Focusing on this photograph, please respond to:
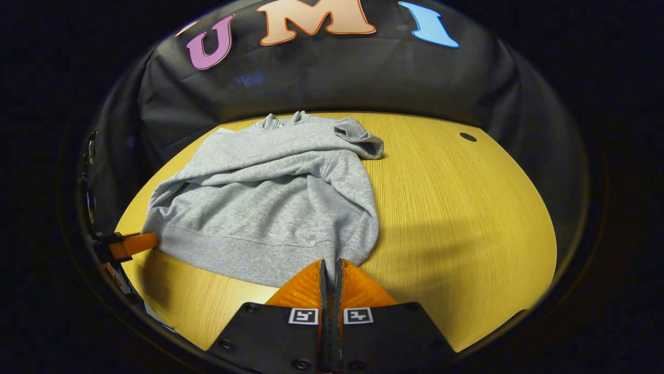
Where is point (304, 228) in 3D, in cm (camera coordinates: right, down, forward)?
(-3.0, 5.2, 17.8)

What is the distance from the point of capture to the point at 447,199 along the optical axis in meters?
0.20

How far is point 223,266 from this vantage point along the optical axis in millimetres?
141

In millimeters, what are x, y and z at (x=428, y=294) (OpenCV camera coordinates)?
(92, 115, 110)

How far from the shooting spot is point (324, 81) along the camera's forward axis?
0.44 metres

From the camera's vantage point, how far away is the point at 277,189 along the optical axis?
226 millimetres

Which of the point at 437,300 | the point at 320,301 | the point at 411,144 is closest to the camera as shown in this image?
the point at 320,301

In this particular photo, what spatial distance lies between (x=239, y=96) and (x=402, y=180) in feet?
2.06

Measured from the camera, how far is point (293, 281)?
0.10 meters

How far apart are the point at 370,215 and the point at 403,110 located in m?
0.48

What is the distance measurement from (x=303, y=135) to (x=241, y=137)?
0.15 meters

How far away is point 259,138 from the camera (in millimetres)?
317

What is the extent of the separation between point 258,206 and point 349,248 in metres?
0.13

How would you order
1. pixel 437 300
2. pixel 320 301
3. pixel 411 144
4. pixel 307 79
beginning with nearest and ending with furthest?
pixel 320 301 → pixel 437 300 → pixel 411 144 → pixel 307 79

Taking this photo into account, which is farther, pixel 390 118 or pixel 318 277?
pixel 390 118

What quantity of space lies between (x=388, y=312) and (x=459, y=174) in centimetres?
28.6

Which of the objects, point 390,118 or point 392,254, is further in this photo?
point 390,118

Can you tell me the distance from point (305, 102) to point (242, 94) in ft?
0.81

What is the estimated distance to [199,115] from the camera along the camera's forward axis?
50.8 centimetres

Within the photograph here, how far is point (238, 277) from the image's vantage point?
134 mm

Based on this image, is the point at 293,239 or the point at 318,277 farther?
the point at 293,239

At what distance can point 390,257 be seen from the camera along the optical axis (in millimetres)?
149

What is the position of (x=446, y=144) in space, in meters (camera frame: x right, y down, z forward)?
(0.268, -0.115, 0.323)
